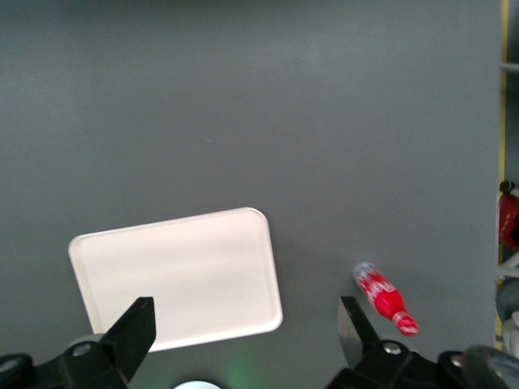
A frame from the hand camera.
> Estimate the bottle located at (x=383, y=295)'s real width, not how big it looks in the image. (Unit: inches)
Roughly 2.0 inches
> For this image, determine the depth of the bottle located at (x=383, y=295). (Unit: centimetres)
Roughly 54.7 centimetres
